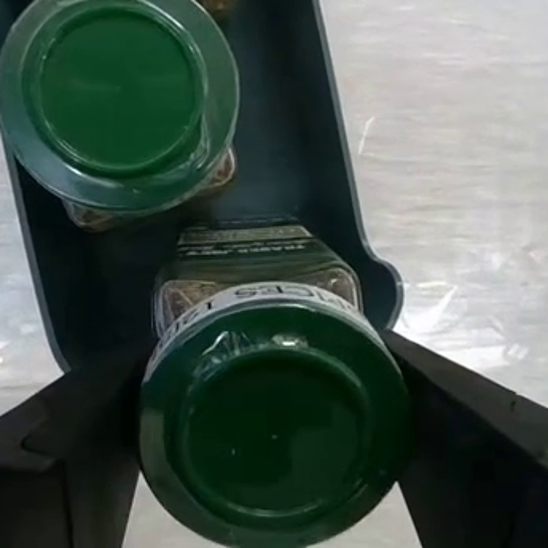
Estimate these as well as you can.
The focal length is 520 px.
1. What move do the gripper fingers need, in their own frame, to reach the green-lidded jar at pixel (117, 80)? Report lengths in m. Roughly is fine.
0.03 to the left / 0.06 up / 0.00 forward
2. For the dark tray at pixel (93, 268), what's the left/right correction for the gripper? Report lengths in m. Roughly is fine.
0.06 to the left
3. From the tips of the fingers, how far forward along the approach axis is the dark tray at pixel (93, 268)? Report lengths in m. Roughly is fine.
0.08
